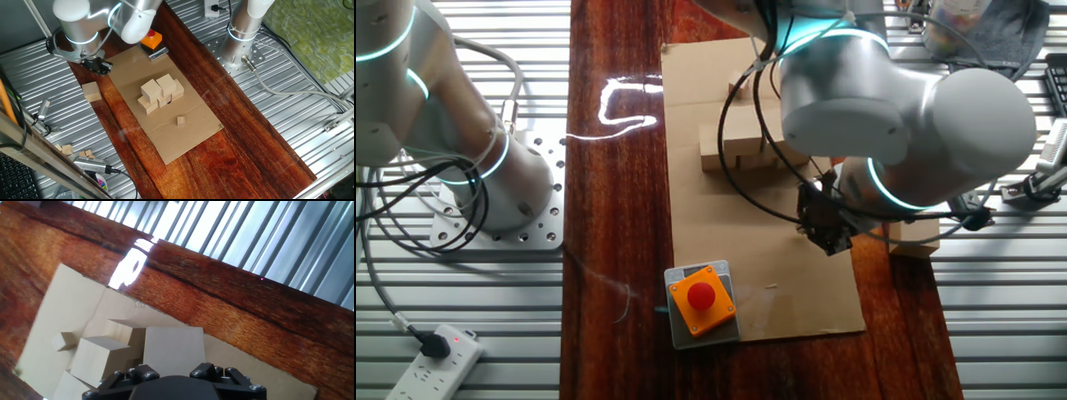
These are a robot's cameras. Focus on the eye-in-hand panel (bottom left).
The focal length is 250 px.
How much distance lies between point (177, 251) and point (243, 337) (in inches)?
8.09

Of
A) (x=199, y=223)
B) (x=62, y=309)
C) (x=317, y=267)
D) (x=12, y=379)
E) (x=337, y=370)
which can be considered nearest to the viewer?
(x=337, y=370)

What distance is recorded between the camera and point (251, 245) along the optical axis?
44.2 cm

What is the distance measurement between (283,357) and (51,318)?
19.51 inches

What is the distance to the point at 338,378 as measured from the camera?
37.3 centimetres

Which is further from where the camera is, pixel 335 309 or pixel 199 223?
pixel 199 223

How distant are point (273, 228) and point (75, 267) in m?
0.43

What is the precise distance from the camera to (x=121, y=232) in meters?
0.55

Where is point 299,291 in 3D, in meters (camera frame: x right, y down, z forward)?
(0.195, -0.012, 0.406)

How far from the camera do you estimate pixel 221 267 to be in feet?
1.50

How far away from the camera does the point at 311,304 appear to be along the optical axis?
0.40 meters

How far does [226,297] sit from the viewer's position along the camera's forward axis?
0.45 metres

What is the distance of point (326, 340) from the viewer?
384mm

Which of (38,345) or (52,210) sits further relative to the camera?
(52,210)

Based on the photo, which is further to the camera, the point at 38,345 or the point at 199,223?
the point at 38,345

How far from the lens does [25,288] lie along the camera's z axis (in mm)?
631

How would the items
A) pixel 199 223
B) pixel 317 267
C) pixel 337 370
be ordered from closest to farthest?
pixel 337 370 < pixel 317 267 < pixel 199 223

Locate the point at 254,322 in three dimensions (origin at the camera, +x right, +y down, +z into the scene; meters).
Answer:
(0.128, 0.042, 0.425)

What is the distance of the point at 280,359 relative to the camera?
0.41 metres

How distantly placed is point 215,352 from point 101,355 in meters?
0.19

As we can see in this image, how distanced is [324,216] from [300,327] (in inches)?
7.19

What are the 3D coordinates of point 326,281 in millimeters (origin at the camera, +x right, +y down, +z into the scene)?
(232, -26, 394)

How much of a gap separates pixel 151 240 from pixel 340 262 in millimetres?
339
